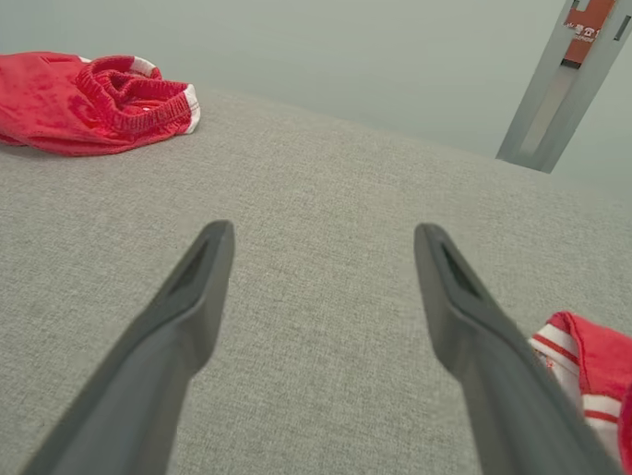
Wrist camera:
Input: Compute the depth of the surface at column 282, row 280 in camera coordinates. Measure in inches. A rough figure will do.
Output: around 11 in
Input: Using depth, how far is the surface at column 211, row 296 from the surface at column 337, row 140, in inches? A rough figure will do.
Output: around 14 in
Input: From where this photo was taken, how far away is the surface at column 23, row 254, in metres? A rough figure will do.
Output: around 0.25 m
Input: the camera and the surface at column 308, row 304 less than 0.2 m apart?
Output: no
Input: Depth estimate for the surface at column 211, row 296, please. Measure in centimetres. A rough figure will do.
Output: around 9 cm
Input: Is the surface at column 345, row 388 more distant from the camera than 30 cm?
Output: no
